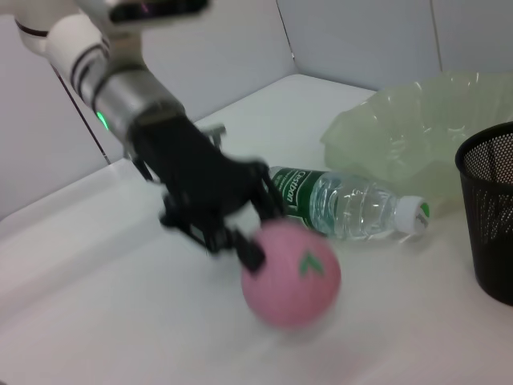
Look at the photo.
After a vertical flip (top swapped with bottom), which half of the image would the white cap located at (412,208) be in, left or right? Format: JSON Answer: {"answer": "right"}
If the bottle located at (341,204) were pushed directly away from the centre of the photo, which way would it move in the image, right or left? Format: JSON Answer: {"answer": "right"}
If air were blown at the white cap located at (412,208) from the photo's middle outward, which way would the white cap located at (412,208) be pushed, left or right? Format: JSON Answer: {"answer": "right"}
